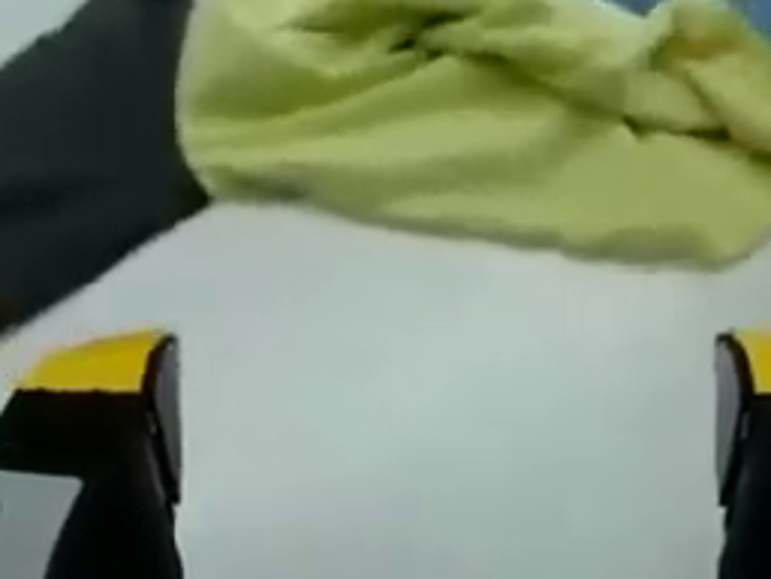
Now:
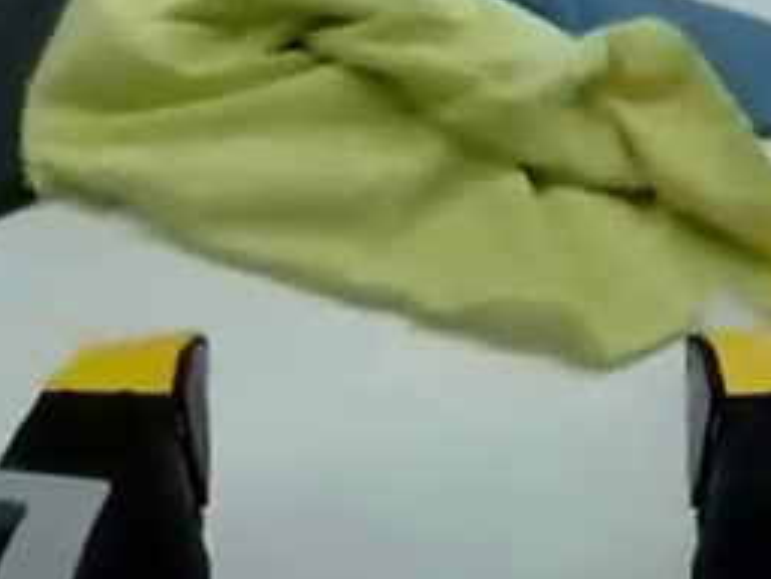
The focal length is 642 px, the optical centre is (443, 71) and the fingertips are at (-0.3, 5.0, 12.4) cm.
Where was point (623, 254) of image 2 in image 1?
[716, 181]
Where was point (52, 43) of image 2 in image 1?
[184, 64]
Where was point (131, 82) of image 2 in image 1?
[281, 87]
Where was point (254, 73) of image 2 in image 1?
[378, 72]
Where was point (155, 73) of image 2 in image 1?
[301, 77]
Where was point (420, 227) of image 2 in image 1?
[558, 177]
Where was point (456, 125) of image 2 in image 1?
[570, 90]
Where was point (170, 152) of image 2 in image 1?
[330, 143]
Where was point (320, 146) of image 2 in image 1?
[461, 121]
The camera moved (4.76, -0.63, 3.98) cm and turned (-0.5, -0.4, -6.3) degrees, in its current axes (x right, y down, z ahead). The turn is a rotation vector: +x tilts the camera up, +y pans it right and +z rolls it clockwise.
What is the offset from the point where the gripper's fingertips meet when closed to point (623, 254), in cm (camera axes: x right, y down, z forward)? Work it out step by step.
In image 1: (716, 181)
Lens distortion: too large to triangulate
Estimated depth ≈ 20.7 cm
Right of the camera ≈ 6.2 cm
Down from the camera ≈ 6.2 cm
Offset = (right, down, depth) − fingertips = (6.2, 6.2, 20.7) − (-0.3, 5.0, 12.4) = (6.5, 1.2, 8.3) cm
Between the fingers? no
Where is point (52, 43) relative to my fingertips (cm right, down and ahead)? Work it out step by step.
In image 1: (184, 64)
Lens distortion: too large to triangulate
Estimated depth ≈ 22.2 cm
Right of the camera ≈ -15.6 cm
Down from the camera ≈ -1.1 cm
Offset = (right, down, depth) − fingertips = (-15.6, -1.1, 22.2) − (-0.3, 5.0, 12.4) = (-15.3, -6.1, 9.8) cm
Between the fingers? no
